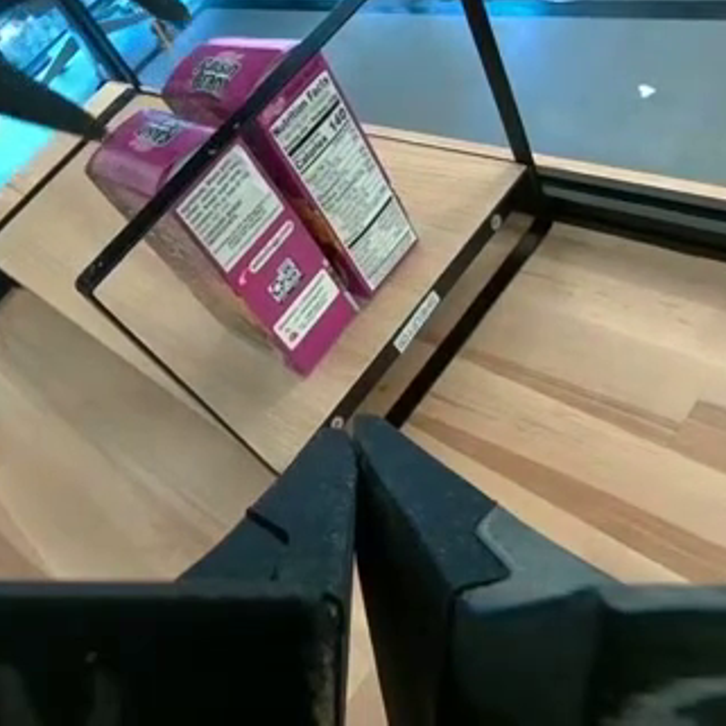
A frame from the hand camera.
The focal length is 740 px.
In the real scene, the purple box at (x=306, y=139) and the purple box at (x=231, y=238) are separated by 51 millimeters, point to point.
